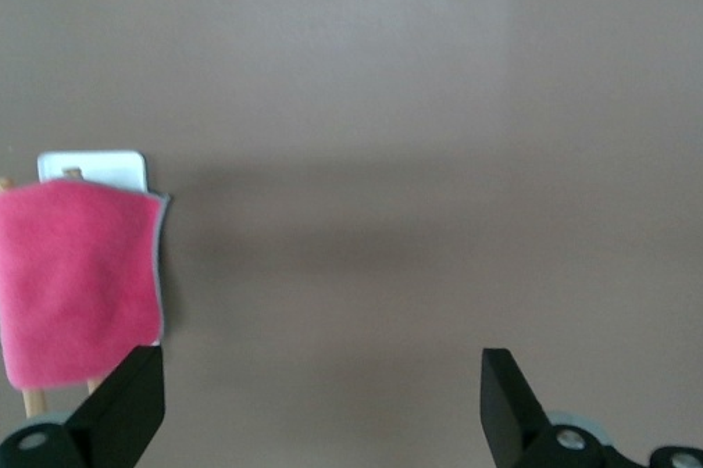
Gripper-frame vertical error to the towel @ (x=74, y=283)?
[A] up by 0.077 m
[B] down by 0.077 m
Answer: B
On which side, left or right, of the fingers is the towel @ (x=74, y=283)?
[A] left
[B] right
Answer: A
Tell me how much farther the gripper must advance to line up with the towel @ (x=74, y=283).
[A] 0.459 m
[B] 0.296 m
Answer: B
